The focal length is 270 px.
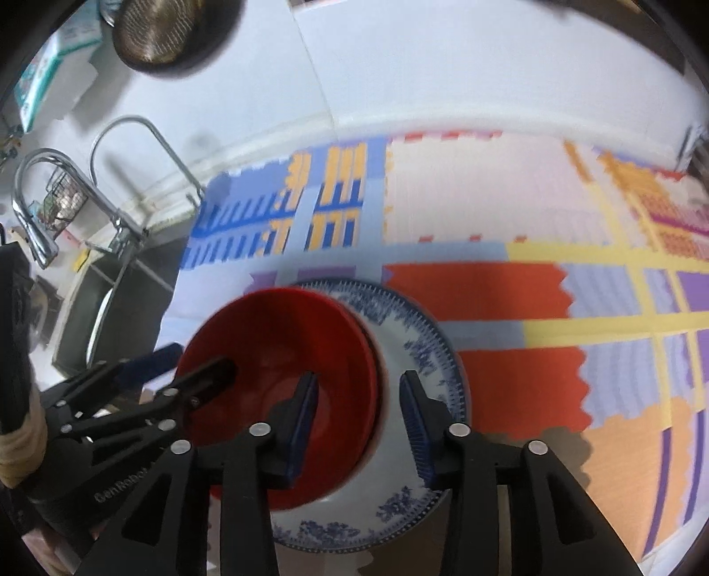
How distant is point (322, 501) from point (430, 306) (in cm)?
17.4

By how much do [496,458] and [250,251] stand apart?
0.321 meters

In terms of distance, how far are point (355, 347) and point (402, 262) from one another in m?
0.136

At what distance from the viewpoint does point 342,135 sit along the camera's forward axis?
353 mm

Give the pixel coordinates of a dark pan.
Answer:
[168,31]

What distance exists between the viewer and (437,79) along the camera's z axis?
0.872 feet

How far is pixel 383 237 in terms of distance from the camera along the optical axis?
271 mm

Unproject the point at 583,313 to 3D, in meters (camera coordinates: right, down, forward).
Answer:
(0.200, 0.007, 0.184)

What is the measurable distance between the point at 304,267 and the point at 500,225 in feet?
0.684

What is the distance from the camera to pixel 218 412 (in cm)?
15.0

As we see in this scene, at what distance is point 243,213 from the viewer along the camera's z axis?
13.99 inches

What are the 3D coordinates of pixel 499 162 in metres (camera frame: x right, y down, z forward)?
(0.180, -0.183, 0.285)

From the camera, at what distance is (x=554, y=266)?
212mm

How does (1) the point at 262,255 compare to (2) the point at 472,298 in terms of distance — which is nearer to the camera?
(2) the point at 472,298

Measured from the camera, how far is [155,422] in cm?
8.3

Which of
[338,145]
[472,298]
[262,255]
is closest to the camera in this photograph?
[472,298]

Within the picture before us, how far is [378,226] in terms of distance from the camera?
279 millimetres

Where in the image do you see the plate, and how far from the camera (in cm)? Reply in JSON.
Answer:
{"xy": [396, 458], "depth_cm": 15.9}

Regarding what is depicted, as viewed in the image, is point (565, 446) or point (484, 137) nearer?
point (565, 446)
